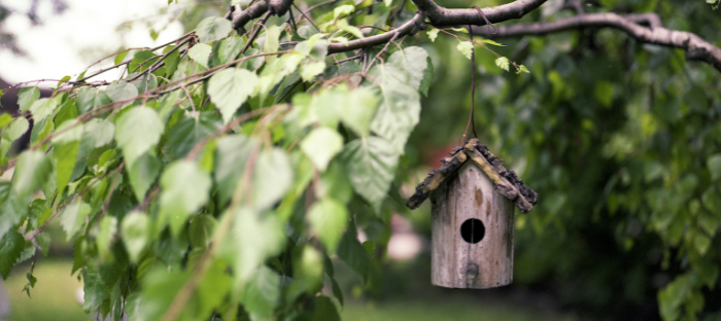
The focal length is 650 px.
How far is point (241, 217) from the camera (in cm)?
41.9
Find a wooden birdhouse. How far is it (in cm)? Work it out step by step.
Pixel: (473, 217)
Edges: (472, 287), (474, 138)
Size in pixels = sqrt((474 - 472)^2 + (287 - 138)^2) = 149 px
True size ≈ 17.7 cm
Depth = focal length * true size / size in pixels = 650 * 17.7 / 149 = 77.2 cm
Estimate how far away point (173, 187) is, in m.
0.437
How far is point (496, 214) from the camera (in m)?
0.776
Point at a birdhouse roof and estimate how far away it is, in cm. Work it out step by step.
Pixel: (488, 168)
Edges: (428, 172), (537, 193)
Size in pixels = sqrt((537 - 428)^2 + (193 - 172)^2) = 111 px
True size ≈ 12.6 cm
Depth = focal length * true size / size in pixels = 650 * 12.6 / 111 = 73.8 cm
